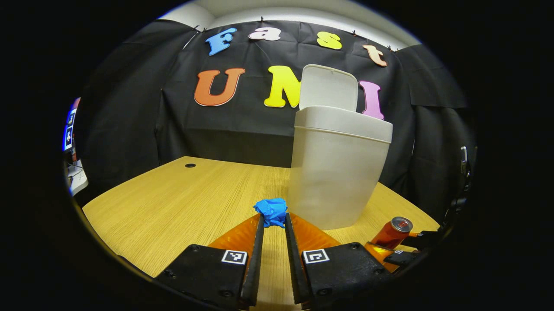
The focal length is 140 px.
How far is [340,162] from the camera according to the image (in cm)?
20.3

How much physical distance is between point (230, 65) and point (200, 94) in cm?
24.8

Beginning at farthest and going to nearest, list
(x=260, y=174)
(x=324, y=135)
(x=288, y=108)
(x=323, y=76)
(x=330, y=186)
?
1. (x=288, y=108)
2. (x=260, y=174)
3. (x=323, y=76)
4. (x=330, y=186)
5. (x=324, y=135)

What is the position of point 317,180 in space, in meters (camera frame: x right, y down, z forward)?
(0.070, 0.040, 0.217)

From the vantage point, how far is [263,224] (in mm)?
124

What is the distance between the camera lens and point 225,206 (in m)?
0.311

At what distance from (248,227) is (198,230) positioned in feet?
0.622

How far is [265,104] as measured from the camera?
24.83 inches

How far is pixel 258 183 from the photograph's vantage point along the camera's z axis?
46.6 centimetres

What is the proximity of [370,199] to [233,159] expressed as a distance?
63.5cm

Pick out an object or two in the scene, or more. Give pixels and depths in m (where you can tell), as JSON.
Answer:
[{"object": "wooden table", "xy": [173, 203], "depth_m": 0.266}, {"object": "red pop can", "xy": [393, 233]}, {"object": "white desktop bin", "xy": [337, 172], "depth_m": 0.210}, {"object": "blue crumpled paper", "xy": [271, 211], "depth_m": 0.136}]

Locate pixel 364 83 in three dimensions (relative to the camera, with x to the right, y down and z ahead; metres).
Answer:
(0.520, -0.504, 0.566)

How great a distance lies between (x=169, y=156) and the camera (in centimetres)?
65.0

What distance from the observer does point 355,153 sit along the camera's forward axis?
19.7 centimetres

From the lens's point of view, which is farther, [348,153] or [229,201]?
[229,201]

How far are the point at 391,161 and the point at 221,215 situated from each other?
3.075 feet

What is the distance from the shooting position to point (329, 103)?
13.45 inches

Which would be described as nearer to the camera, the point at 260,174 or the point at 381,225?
the point at 381,225
